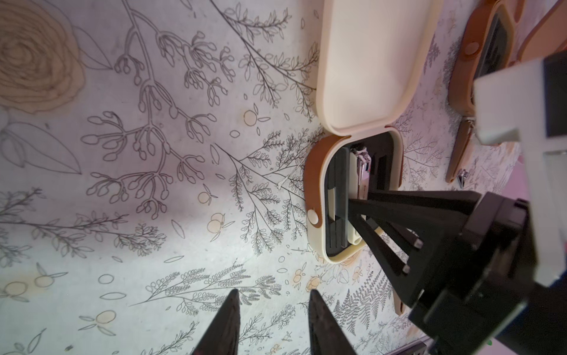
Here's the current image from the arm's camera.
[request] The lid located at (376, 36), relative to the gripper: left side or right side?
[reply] right
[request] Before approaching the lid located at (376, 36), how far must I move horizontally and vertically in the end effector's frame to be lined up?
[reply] 0.071 m to the right, then 0.112 m up
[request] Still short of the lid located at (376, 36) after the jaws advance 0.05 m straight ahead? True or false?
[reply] true
